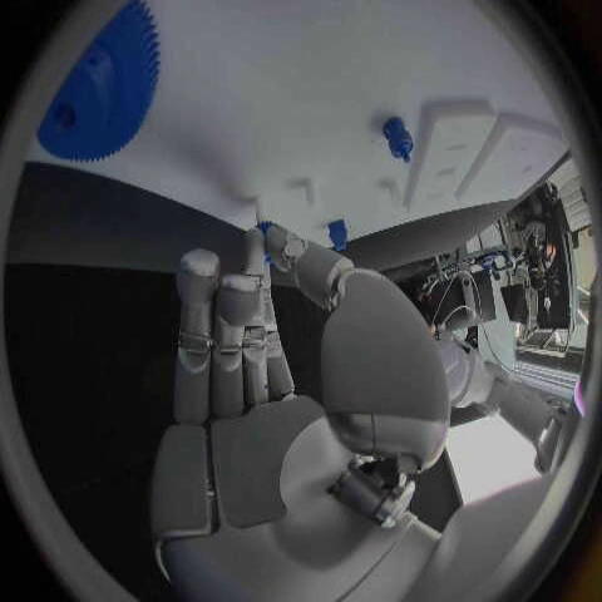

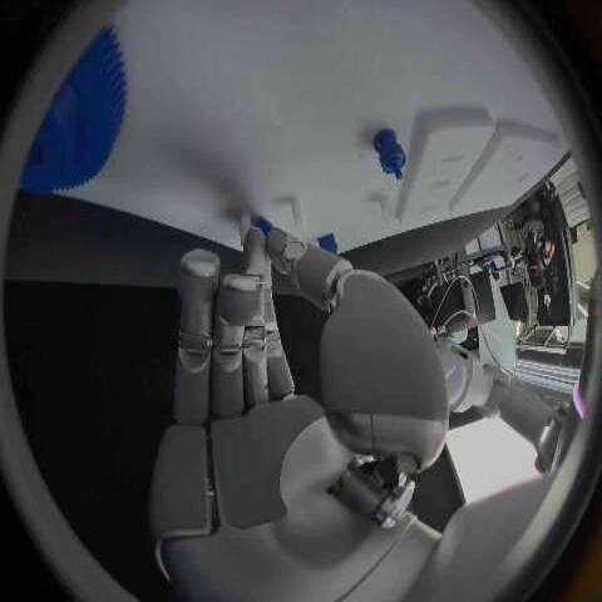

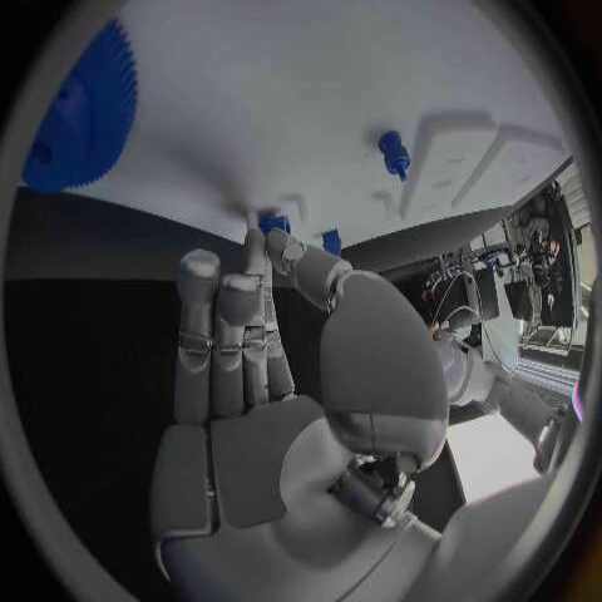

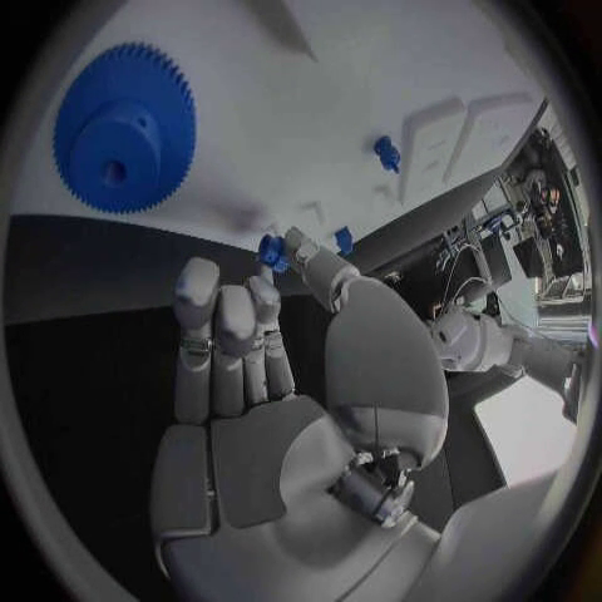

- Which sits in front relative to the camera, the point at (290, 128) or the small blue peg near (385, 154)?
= point at (290, 128)
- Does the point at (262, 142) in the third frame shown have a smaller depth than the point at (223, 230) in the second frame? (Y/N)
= Y
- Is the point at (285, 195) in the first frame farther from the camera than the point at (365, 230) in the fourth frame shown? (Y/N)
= N
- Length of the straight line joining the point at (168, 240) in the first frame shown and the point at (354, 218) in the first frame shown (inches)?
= 8.4
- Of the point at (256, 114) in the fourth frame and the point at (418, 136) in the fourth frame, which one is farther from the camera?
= point at (418, 136) in the fourth frame
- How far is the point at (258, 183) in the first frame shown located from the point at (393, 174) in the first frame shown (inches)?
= 4.4
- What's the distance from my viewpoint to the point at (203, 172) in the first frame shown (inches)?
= 3.4
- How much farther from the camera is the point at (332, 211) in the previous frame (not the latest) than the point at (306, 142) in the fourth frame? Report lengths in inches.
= 2.5
